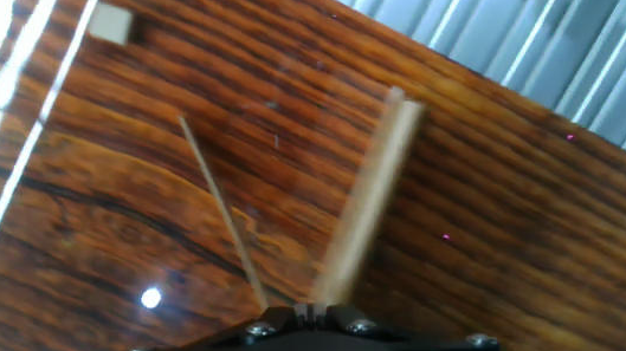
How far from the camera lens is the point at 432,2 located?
49.0 cm

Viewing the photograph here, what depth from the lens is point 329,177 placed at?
1.725 feet

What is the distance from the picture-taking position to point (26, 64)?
1.640 ft

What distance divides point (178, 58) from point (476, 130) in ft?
0.958

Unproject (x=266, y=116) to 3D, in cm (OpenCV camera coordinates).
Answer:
(-4.4, -5.7, 51.2)

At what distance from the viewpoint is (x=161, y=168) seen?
1.718 ft

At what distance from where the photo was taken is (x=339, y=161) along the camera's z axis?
20.56 inches

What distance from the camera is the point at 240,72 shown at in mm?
503

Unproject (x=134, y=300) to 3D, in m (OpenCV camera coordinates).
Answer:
(-0.183, 0.128, 0.555)

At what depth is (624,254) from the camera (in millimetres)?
541

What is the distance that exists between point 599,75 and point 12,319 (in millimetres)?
634

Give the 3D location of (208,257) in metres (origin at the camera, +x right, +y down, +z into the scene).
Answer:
(-0.105, 0.083, 0.544)

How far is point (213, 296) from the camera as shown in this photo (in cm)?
55.3

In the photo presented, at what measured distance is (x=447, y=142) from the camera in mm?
518

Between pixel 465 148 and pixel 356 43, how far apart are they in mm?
147

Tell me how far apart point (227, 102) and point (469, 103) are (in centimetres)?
23.1

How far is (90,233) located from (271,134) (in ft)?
0.680

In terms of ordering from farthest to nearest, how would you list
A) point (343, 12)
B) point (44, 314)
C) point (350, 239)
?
point (44, 314) → point (343, 12) → point (350, 239)

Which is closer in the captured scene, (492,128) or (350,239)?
(350,239)

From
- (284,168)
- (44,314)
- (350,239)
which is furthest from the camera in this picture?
(44,314)

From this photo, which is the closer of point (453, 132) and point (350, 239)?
point (350, 239)

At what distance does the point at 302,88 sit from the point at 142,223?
20.9cm
